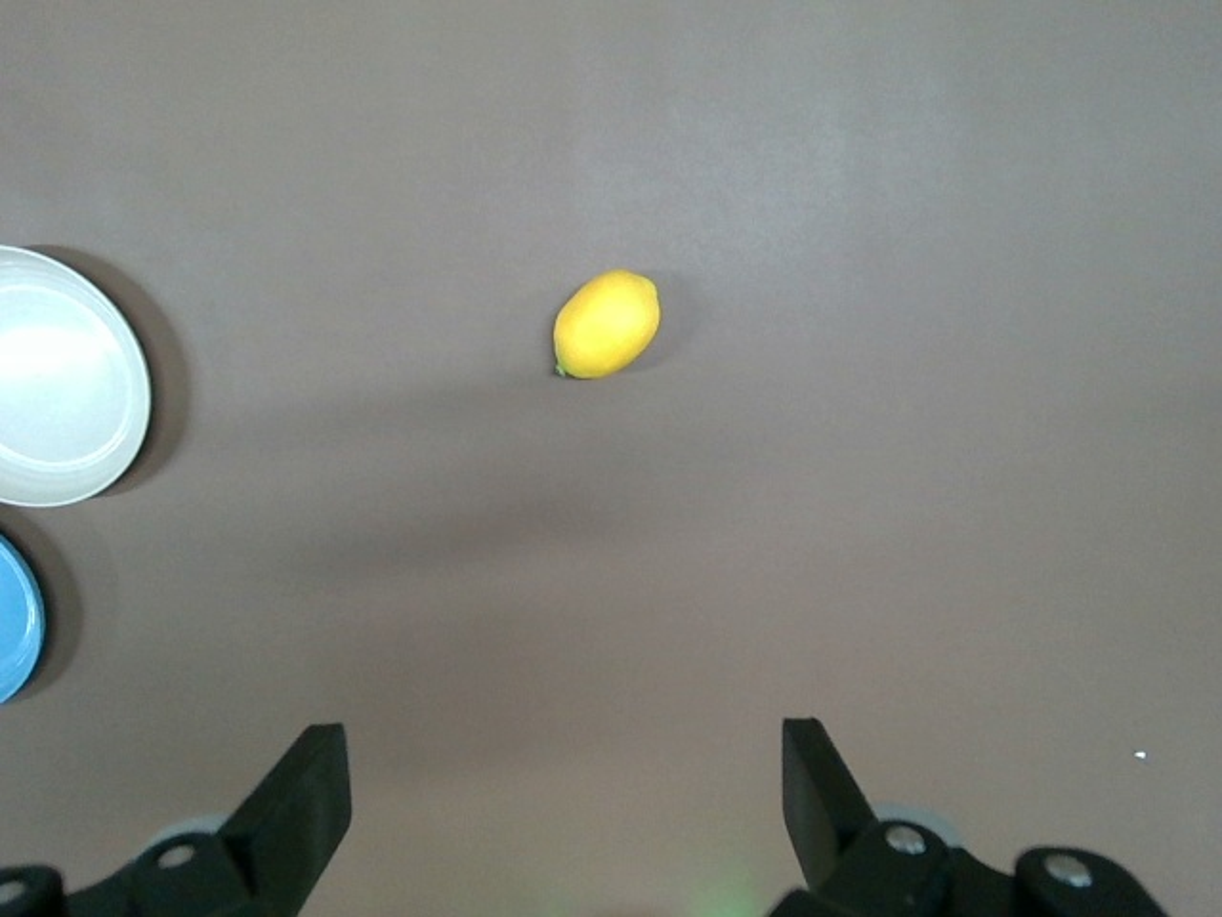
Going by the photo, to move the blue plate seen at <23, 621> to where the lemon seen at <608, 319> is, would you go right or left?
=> right
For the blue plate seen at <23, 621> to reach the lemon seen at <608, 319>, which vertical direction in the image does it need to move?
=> up
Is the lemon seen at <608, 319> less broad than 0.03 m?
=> nope
